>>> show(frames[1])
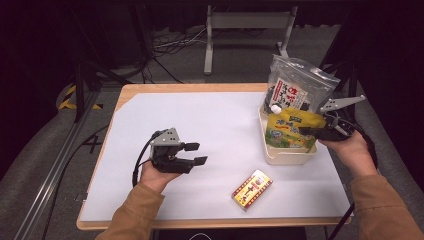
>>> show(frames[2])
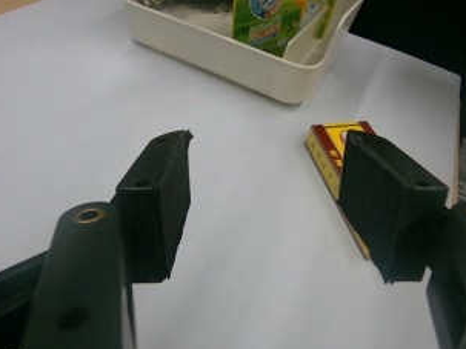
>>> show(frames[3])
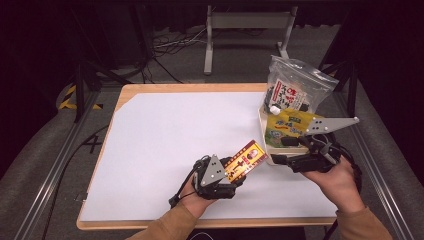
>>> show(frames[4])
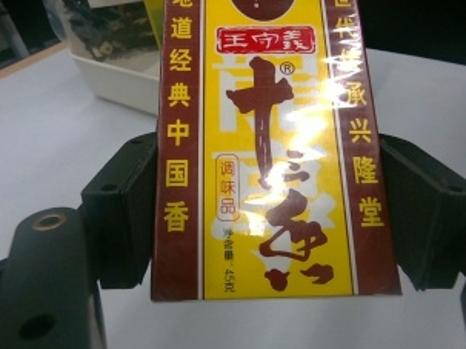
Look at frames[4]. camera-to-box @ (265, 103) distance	8.2 cm.
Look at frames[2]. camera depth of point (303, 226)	25.0 cm.
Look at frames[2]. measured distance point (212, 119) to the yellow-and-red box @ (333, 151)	11.5 cm.
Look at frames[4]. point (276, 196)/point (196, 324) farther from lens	Point (196, 324).
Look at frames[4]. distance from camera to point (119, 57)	33.0 cm.
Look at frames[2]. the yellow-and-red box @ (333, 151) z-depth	27.5 cm.
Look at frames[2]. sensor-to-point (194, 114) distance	31.6 cm.
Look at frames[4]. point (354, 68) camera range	8.5 cm.
